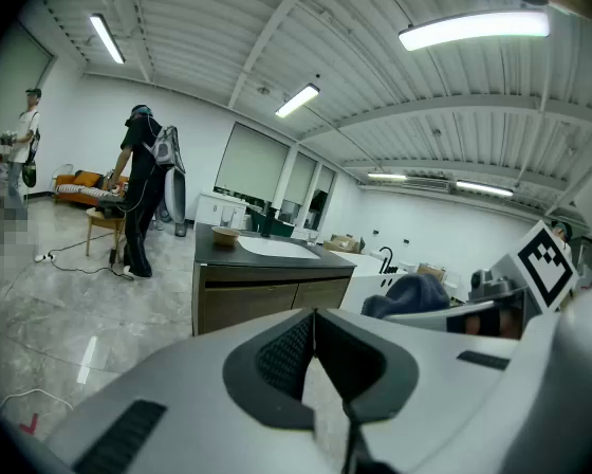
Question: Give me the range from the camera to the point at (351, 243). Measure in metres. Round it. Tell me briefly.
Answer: Looking through the camera, the point at (351, 243) is about 3.66 m away.

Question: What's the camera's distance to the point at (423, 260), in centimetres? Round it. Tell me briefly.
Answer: The range from the camera to the point at (423, 260) is 379 cm.

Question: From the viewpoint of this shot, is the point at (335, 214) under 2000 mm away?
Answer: No.

